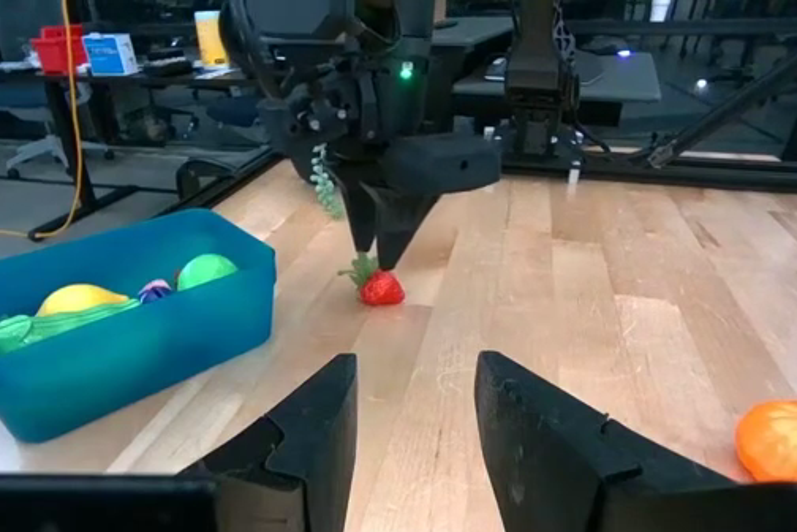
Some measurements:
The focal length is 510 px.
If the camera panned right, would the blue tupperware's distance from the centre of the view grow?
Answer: yes
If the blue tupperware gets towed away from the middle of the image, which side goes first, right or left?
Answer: left
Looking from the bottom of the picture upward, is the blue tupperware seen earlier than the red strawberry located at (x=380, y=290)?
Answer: yes
